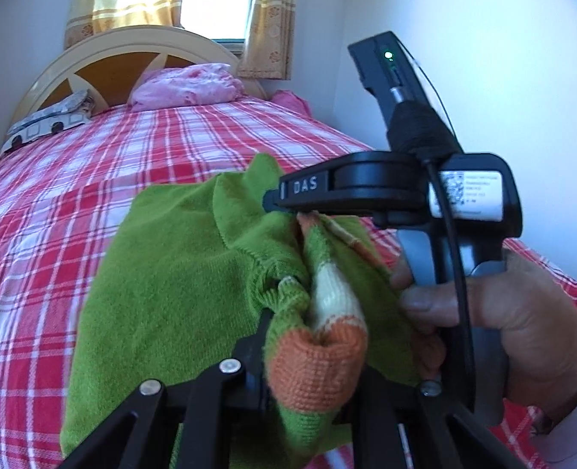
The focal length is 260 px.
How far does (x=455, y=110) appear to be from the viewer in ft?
3.590

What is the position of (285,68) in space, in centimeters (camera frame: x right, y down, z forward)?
(-2.1, -110.1, 149.3)

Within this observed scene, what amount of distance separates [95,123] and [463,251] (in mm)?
1320

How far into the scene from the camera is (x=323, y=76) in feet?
5.697

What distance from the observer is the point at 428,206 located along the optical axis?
9.2 centimetres

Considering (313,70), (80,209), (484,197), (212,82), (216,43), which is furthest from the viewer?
(313,70)

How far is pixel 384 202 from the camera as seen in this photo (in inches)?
3.77

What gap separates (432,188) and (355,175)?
0.100 ft

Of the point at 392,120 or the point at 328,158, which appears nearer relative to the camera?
the point at 392,120

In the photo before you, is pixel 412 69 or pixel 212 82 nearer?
pixel 412 69

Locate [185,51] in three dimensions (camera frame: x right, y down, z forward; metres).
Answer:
(-0.608, -1.106, 1.202)

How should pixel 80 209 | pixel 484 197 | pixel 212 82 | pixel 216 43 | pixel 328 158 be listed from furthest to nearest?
pixel 216 43
pixel 212 82
pixel 328 158
pixel 80 209
pixel 484 197

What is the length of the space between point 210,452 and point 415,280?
125mm

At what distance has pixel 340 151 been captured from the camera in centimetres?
56.0

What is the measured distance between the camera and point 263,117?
822 millimetres

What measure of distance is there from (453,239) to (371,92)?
0.268ft

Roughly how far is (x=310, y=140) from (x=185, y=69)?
100.3 centimetres

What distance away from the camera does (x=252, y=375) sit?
7.5 centimetres

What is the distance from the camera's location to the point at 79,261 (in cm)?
22.2

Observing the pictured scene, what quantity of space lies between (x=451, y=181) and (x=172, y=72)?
1.525 m

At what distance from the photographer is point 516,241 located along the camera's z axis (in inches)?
13.96

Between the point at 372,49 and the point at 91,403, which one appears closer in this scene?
the point at 91,403

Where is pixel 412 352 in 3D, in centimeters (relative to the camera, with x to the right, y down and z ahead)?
(6.6, 6.2, 11.7)
